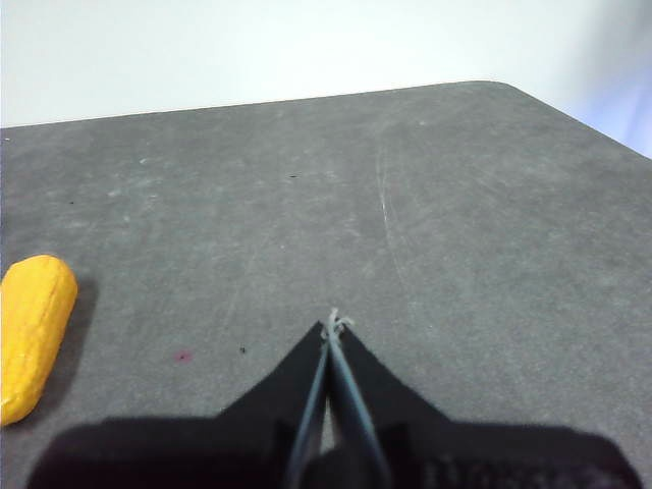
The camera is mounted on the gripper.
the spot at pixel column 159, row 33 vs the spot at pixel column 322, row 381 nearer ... the spot at pixel column 322, row 381
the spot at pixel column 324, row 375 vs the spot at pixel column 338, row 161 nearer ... the spot at pixel column 324, row 375
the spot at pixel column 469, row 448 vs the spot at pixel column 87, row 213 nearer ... the spot at pixel column 469, row 448
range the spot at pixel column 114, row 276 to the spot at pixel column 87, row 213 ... 12.2 centimetres
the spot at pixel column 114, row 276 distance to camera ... 35.8 centimetres
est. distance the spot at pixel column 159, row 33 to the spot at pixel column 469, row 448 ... 69.8 centimetres
